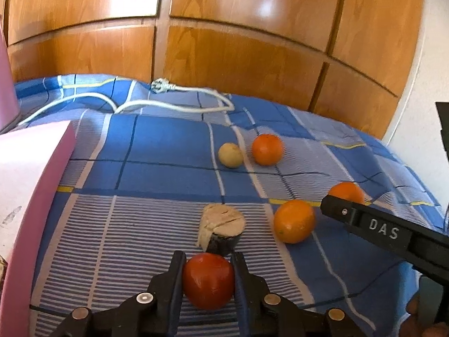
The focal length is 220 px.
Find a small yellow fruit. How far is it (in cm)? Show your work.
Location: (230, 155)
Edges: (223, 144), (237, 167)
Apparent size = sqrt((237 - 223)**2 + (167 - 144)**2) = 27 px
True size ~ 3.0 cm
Depth = focal length * true size / apparent size = 220 * 3.0 / 27 = 24.4 cm
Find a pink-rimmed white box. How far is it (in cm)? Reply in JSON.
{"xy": [45, 181], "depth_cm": 13.0}
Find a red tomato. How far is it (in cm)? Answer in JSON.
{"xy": [208, 280], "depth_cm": 9.7}
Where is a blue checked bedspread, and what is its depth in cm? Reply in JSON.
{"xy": [153, 153], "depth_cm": 22.5}
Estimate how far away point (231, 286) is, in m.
0.101
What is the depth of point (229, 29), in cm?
33.0
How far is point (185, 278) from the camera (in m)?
0.102
